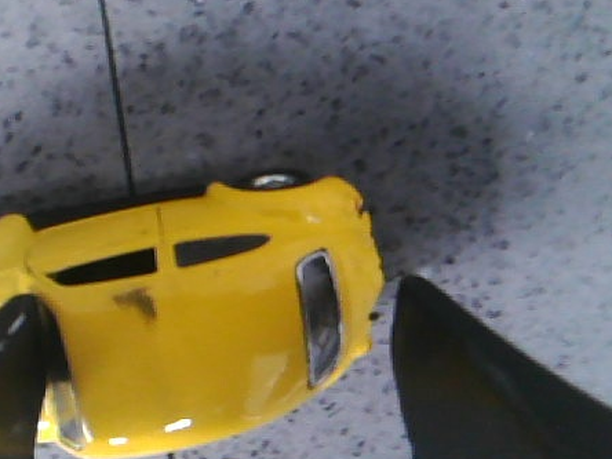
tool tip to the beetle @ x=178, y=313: 12 millimeters
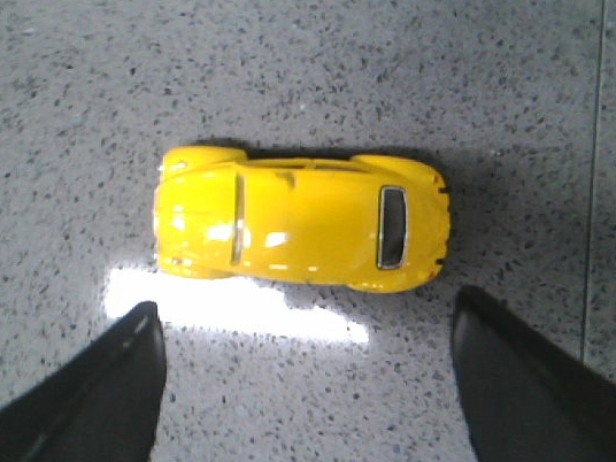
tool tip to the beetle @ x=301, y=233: 67 millimeters
